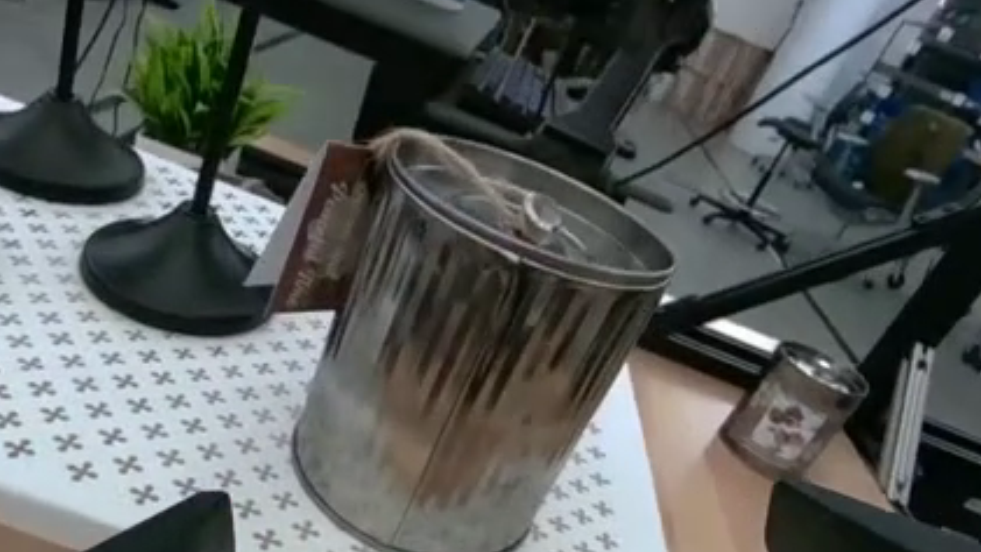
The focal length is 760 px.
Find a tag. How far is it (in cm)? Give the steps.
Position in the image: (308, 259)
Edge pixels: (284, 310), (372, 153)
Apparent span = √((372 - 284)² + (310 - 153)²) = 180 px
Real span ≈ 4.9 cm
Distance = focal length · real span / apparent span = 760 · 4.9 / 180 = 20.7 cm
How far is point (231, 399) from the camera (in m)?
0.229
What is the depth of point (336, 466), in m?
0.197
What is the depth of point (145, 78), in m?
0.548
